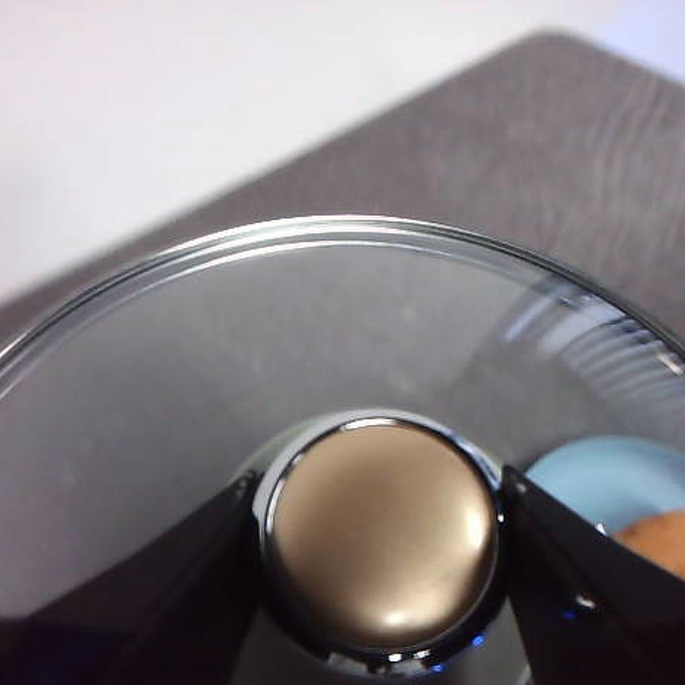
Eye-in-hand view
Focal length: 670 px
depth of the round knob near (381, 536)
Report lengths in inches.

4.0 inches.

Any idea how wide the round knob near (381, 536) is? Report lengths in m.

0.039 meters.

